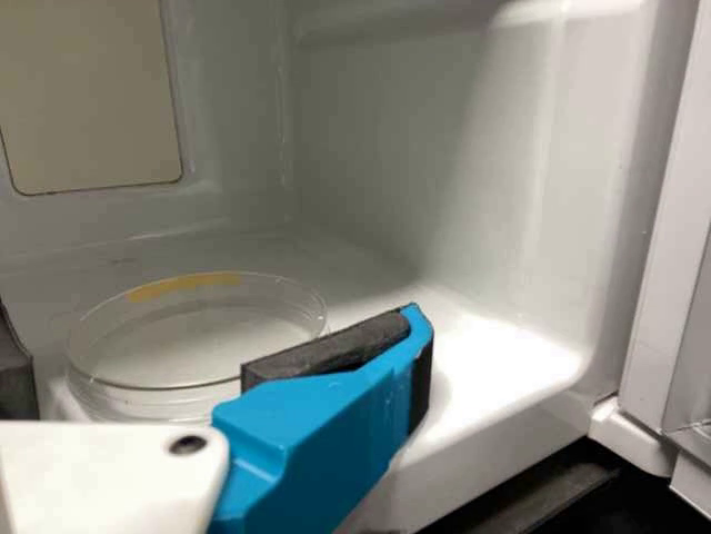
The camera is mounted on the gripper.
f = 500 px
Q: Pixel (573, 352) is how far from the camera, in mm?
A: about 199 millimetres
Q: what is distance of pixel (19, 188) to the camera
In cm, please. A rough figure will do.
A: about 31 centimetres
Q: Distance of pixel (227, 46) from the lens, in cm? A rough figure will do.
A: about 34 centimetres
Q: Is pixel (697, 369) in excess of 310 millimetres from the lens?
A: no
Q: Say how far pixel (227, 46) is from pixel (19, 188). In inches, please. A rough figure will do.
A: about 6 inches
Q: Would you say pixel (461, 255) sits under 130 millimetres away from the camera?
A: no
